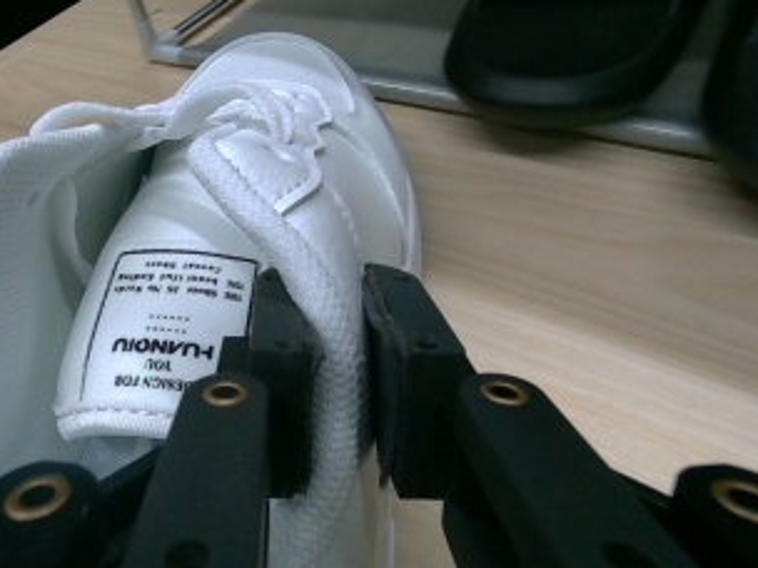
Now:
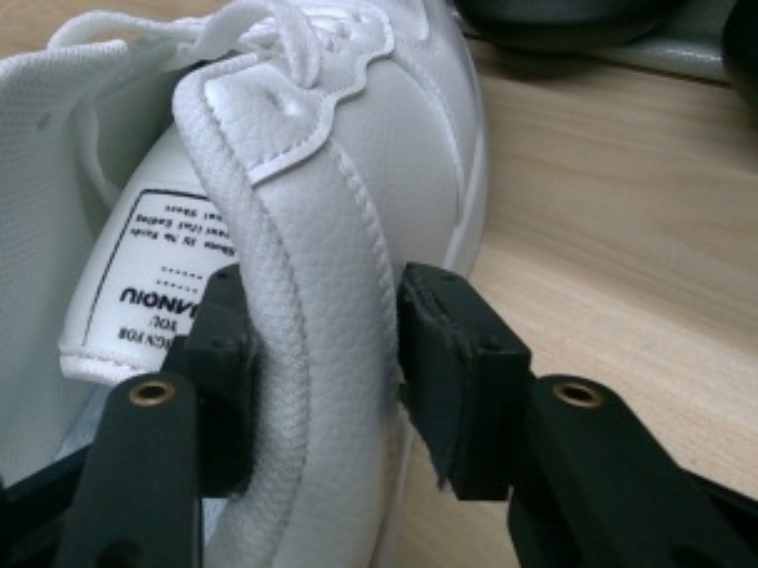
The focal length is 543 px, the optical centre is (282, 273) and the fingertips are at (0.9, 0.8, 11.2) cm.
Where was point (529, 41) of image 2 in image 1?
[525, 119]
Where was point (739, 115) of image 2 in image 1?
[722, 185]
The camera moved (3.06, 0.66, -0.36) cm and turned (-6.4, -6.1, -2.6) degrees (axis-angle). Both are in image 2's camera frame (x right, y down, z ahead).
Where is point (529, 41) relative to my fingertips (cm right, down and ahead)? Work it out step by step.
In image 1: (525, 119)
Lens distortion: small
Corrected for the turn = (525, 119) rotated by (6.4, 6.1, 2.6) degrees = (619, 54)
Disparity in x = 619 - 529 = 90 px
Pixels from centre = 619 - 282 = 337 px
Depth = (focal length * move right - pixels from centre * move ahead) / disparity = (543 * 3.06 - 337 * (-0.36)) / 90 = (1661.58 - (-121.32)) / 90 = 1782.9 / 90 = 19.8 cm
Right of the camera ~ 9.1 cm
Down from the camera ~ -8.6 cm
Offset = (right, down, depth) - fingertips = (9.1, -8.6, 19.8) - (0.9, 0.8, 11.2) = (8.2, -9.4, 8.6) cm
Between the fingers? no
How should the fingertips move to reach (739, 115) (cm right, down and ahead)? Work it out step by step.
In image 1: (722, 185)
Lens distortion: small
Corrected for the turn = (722, 185) rotated by (6.4, 6.1, 2.6) degrees = (846, 133)
Disparity in x = 846 - 739 = 107 px
Pixels from centre = 846 - 282 = 564 px
Depth = (focal length * move right - pixels from centre * move ahead) / disparity = (543 * 3.06 - 564 * (-0.36)) / 107 = (1661.58 - (-203.04)) / 107 = 1864.62 / 107 = 17.4 cm
Right of the camera ~ 14.8 cm
Down from the camera ~ -5.1 cm
Offset = (right, down, depth) - fingertips = (14.8, -5.1, 17.4) - (0.9, 0.8, 11.2) = (13.9, -5.9, 6.2) cm
Between the fingers? no
